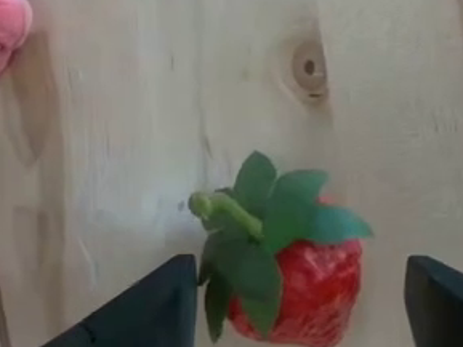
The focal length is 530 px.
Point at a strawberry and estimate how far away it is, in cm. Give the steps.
Location: (279, 261)
Edges: (269, 341), (283, 175)
Size in the image = √((283 − 269)² + (341 − 175)²) = 167 px
Real size ≈ 3.2 cm
Depth = focal length × real size / size in the image = 530 × 3.2 / 167 = 10.2 cm
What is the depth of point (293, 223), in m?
0.10
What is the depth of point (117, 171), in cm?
12.4
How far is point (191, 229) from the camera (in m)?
0.12
